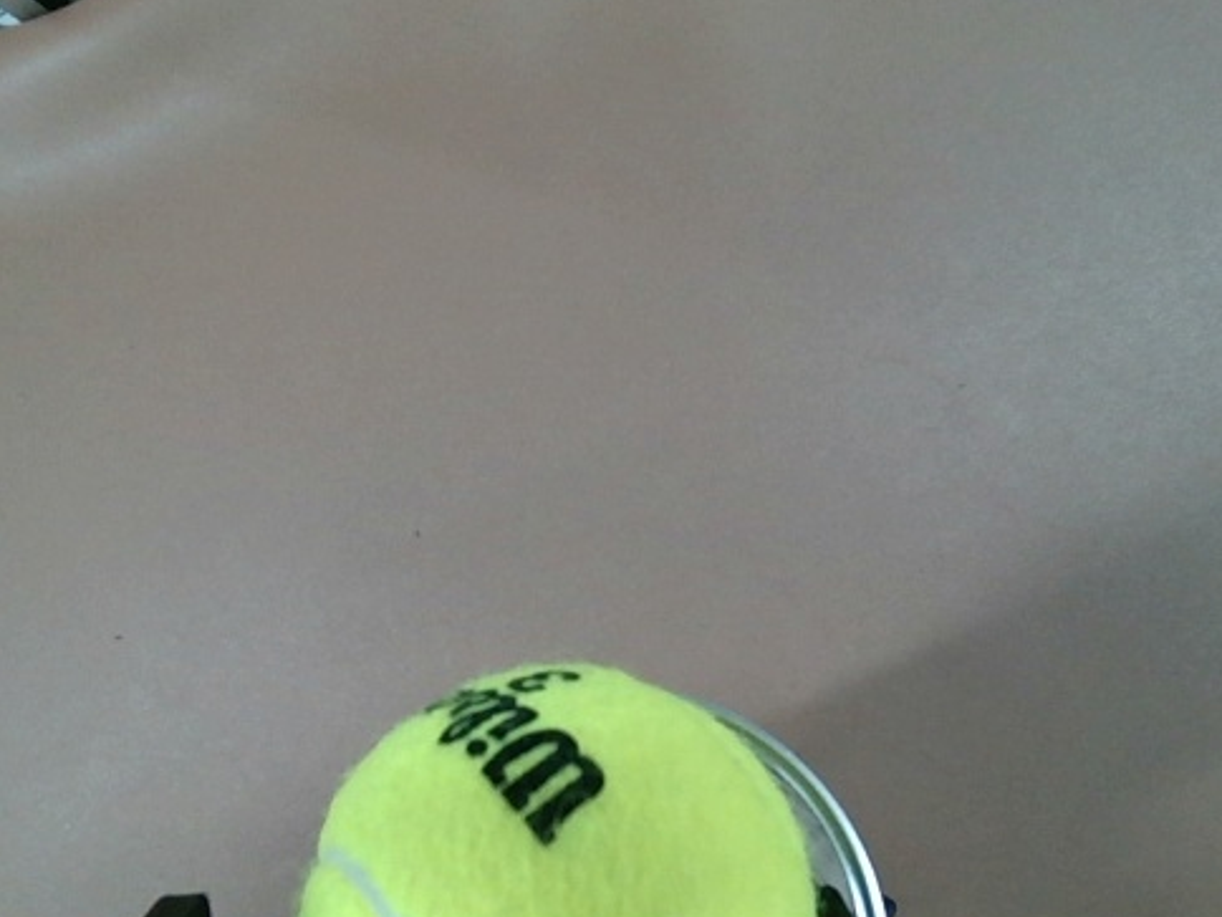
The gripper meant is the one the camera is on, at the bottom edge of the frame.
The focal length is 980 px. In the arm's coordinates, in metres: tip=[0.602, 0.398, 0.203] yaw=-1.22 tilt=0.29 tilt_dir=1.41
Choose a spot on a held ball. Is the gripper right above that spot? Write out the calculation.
Held ball: at (559, 913)
Spot straight below the gripper: (504, 908)
Offset right in the picture ≈ 0.021 m
Offset up in the picture ≈ 0.016 m
Picture right, in the arm's axes = (cos(yaw), sin(yaw)) = (cos(-1.22), sin(-1.22)) = (0.344, -0.939)
Picture up, in the arm's axes = (-sin(yaw), cos(yaw)) = (0.939, 0.344)
Move = offset right × picture right + offset up × picture up = 0.021 × (0.344, -0.939) + 0.016 × (0.939, 0.344) = (0.022, -0.014) m
New position = tip + move = (0.602, 0.398) + (0.022, -0.014) = (0.624, 0.384) m
Length of the move = √(0.022² + (-0.014)²) = 0.026 m
Lined up (within 0.02 m)? 0.026 ≥ 0.02, so no
